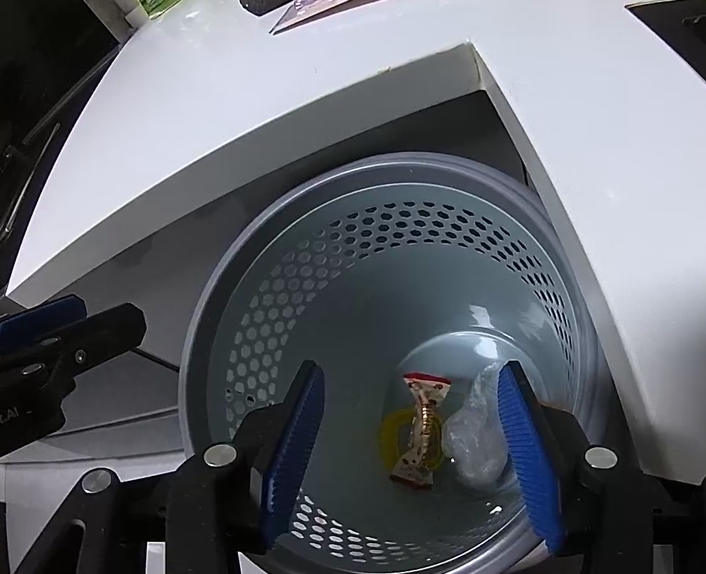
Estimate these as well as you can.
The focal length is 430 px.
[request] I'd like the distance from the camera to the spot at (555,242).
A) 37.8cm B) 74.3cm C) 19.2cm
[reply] C
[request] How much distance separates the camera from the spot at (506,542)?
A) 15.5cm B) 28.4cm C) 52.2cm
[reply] A
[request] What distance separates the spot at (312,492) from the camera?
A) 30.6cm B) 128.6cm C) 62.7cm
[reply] A
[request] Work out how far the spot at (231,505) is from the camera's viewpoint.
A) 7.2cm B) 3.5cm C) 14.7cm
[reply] A
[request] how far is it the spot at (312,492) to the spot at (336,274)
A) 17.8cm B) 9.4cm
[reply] A
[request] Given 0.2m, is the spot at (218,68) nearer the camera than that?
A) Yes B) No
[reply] B
